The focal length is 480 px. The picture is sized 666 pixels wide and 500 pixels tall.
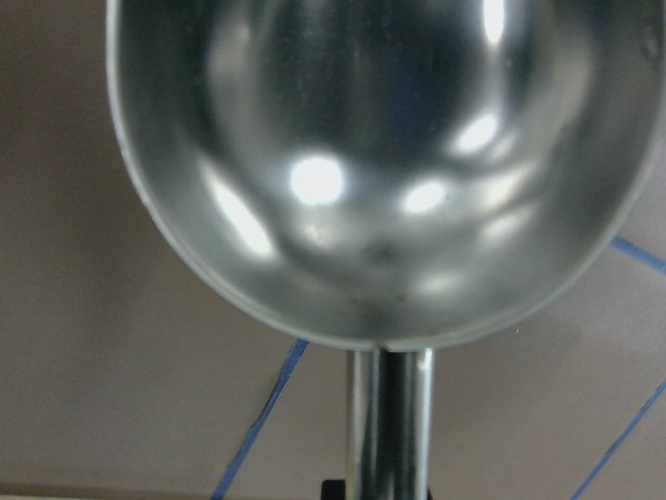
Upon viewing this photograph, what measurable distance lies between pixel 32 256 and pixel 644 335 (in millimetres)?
511

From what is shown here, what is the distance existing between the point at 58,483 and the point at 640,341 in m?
0.51

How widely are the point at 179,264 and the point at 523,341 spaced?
0.29 metres

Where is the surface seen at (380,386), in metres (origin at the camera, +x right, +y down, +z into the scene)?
(0.011, 0.034, 0.118)

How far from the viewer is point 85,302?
0.30m

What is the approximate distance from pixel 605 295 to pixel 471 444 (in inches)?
7.15

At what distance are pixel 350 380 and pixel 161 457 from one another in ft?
0.97

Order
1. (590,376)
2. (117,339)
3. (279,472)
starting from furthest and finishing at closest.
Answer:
1. (590,376)
2. (279,472)
3. (117,339)

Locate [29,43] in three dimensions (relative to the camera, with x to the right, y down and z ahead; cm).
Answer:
(-15.0, -10.1, 23.6)

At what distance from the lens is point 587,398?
0.47 m

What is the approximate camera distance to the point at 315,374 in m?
0.37

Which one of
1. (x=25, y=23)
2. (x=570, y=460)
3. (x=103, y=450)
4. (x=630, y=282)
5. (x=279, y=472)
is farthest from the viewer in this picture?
(x=570, y=460)

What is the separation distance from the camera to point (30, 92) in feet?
0.80

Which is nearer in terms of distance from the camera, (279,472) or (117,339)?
(117,339)

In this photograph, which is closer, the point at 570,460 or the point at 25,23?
the point at 25,23

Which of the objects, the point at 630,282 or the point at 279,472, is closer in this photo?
the point at 279,472

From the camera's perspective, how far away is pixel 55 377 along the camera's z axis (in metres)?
0.31

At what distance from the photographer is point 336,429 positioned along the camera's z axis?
397mm

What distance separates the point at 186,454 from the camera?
365 millimetres

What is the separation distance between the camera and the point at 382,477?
0.11 meters

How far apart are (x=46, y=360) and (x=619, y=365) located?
19.24 inches

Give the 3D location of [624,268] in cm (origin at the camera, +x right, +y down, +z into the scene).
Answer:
(25.1, 1.7, 41.5)

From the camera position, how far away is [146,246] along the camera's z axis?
29.3cm
